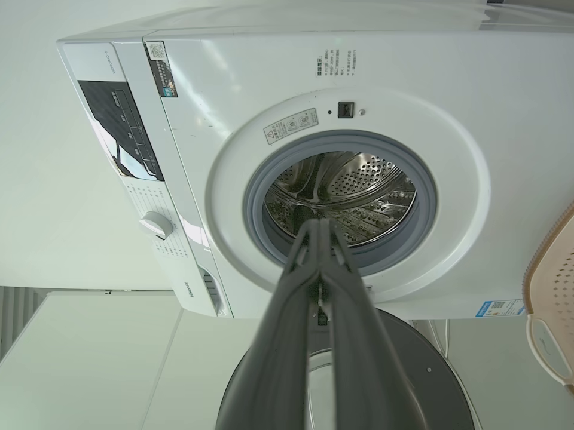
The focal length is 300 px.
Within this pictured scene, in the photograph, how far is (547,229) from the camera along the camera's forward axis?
1.601ft

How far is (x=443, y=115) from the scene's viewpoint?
38.6 cm

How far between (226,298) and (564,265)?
0.667m

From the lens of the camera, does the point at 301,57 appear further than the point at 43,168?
No

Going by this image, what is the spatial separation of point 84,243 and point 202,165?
1.278m

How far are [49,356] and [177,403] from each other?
0.726 metres

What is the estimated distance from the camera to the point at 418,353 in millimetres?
567

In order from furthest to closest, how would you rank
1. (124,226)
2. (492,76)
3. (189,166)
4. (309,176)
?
(124,226), (309,176), (189,166), (492,76)

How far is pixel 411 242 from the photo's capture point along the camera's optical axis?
561 millimetres

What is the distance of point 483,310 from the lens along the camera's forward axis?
661 millimetres

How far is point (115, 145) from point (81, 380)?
1329 millimetres

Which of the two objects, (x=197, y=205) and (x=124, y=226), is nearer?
(x=197, y=205)

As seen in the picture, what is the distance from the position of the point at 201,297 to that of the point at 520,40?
0.725m

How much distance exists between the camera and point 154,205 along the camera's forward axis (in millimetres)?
543

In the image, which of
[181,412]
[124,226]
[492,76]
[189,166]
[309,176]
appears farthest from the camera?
[124,226]

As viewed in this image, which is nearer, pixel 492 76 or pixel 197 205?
pixel 492 76

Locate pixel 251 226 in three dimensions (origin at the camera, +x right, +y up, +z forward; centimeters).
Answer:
(-6.6, -2.1, 56.2)

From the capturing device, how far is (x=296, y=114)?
41.8 centimetres

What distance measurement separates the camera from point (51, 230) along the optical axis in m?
1.399

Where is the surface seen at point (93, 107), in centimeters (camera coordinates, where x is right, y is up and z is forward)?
(-27.6, 15.4, 44.3)

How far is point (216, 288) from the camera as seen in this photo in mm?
675

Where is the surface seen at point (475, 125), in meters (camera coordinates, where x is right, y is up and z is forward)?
(0.261, 0.124, 0.384)

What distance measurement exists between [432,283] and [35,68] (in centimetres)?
127.5
